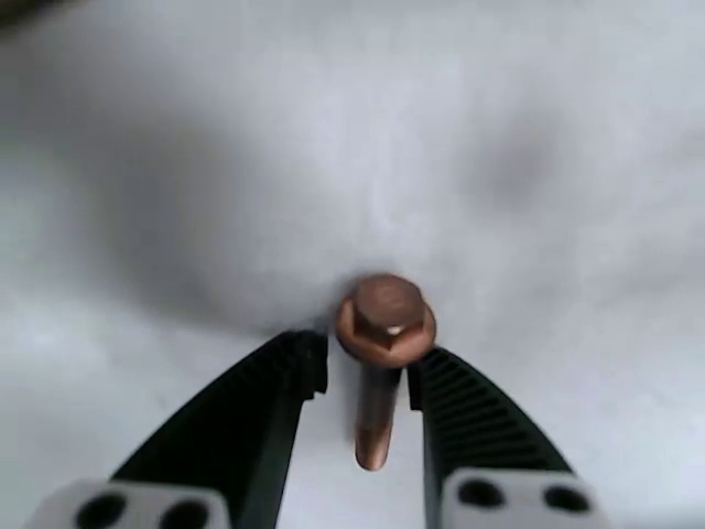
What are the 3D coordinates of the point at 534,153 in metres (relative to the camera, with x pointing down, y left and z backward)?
(-0.022, -0.035, -0.098)

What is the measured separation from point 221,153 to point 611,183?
79mm

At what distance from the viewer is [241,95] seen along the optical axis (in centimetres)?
9.3

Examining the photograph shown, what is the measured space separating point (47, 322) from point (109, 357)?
0.71 inches

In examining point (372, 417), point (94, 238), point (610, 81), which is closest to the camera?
point (610, 81)

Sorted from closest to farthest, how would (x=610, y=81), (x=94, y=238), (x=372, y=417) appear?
(x=610, y=81) → (x=94, y=238) → (x=372, y=417)

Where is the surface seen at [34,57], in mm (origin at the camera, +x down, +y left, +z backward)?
(-37, 57, -89)

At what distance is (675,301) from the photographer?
11.9 cm

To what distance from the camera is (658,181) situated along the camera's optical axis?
0.100 m

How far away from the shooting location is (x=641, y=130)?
94 mm

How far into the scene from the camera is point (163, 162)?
0.101 m

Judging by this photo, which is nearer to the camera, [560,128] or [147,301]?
[560,128]

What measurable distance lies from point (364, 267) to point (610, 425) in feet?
0.312

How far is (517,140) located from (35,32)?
0.089 meters

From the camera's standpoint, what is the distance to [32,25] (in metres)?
0.085

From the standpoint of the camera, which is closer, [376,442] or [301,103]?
[301,103]

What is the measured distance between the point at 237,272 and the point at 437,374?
0.052 metres

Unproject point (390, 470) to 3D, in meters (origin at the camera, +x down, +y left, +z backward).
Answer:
(0.071, -0.013, -0.172)

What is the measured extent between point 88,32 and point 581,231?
103 mm

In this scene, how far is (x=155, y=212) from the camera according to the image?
4.28 inches

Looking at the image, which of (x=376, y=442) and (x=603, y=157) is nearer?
(x=603, y=157)

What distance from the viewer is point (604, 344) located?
0.129 metres

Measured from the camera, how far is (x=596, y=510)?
0.072 metres
